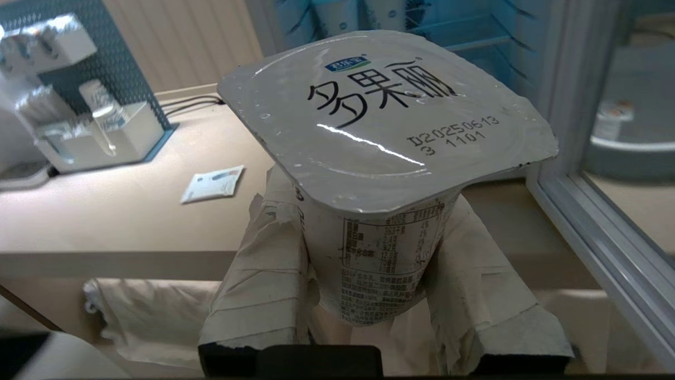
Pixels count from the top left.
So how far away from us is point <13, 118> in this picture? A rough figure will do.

approx. 949 millimetres

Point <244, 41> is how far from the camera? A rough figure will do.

approx. 1100 millimetres

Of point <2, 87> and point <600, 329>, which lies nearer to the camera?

point <600, 329>

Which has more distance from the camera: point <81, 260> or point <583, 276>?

point <81, 260>

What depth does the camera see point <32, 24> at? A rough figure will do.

approx. 889 millimetres

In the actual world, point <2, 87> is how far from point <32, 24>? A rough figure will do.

approx. 180 millimetres

